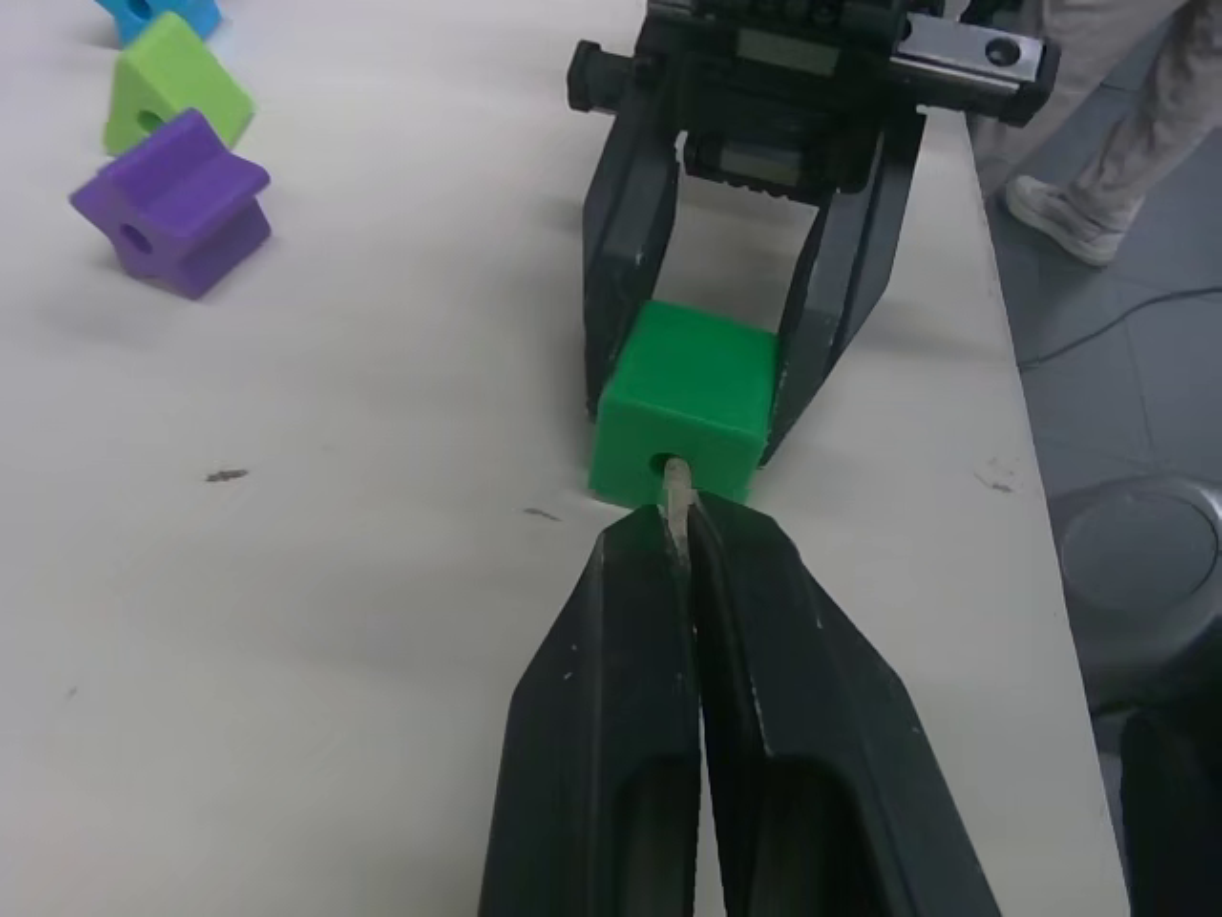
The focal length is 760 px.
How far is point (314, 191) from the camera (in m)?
0.204
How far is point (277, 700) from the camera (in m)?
0.119
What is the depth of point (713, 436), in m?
0.127
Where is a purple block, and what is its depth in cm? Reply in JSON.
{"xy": [176, 205], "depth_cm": 16.3}
